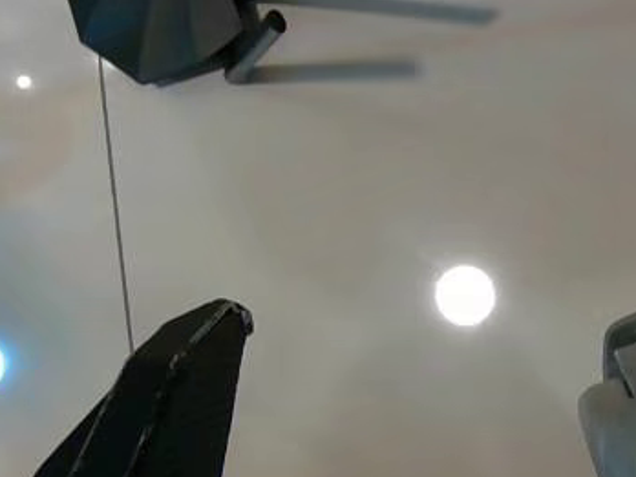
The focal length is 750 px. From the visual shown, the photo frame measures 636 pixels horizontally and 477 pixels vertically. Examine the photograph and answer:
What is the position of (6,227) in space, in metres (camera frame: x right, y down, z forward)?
(-0.321, -0.011, 0.823)

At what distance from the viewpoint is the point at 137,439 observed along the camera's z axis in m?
0.076

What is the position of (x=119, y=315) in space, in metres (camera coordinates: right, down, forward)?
(-0.193, 0.076, 0.763)

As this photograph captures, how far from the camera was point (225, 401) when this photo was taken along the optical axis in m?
0.104

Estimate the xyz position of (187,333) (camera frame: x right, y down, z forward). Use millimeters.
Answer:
(-16, 12, 95)

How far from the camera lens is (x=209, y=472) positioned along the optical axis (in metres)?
0.095

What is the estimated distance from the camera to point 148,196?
2.520 feet

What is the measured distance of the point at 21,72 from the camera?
775 millimetres

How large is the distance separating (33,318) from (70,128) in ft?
0.648

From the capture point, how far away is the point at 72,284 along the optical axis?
78.2 centimetres

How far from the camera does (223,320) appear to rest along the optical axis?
0.336 ft

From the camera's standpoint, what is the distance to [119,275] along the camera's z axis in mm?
768

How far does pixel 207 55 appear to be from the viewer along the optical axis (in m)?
0.661

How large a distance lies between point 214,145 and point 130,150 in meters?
0.097
